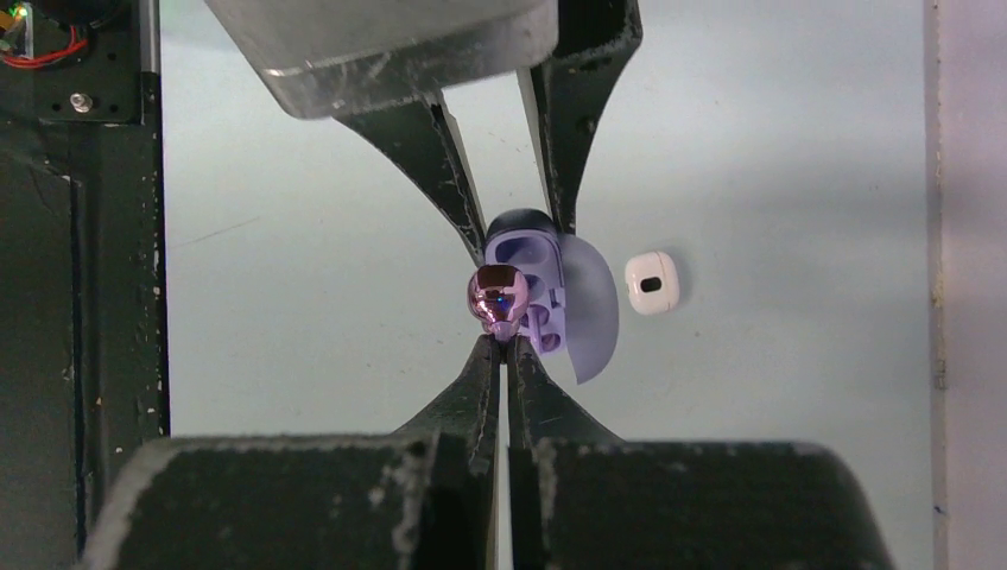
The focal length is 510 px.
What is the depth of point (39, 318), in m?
0.392
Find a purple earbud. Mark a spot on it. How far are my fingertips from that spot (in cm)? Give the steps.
Where the fingertips would meet: at (506, 346), depth ≈ 14.9 cm
Purple earbud: at (498, 284), depth ≈ 14.2 cm
Forward = object depth − fingertip depth = 14.2 − 14.9 = -0.7 cm
Right of the fingertips ≈ -0.2 cm
Down from the fingertips ≈ -1.8 cm
Straight-line distance = √(forward² + right² + down²) = √((-0.7)² + (-0.2)² + (-1.8)²) = 1.9 cm
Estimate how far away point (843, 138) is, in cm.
49.3
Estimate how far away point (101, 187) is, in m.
0.399
